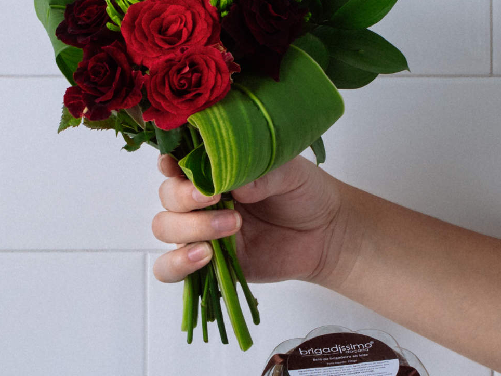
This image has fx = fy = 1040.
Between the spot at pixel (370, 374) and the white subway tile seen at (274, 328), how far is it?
Roughly 169 mm.
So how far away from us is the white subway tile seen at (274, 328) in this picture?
Roughly 656 mm.
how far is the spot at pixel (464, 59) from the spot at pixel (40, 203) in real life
Roughly 280 mm.
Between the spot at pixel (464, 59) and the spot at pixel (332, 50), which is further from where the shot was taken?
The spot at pixel (464, 59).
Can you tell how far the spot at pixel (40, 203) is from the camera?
Roughly 648 mm.
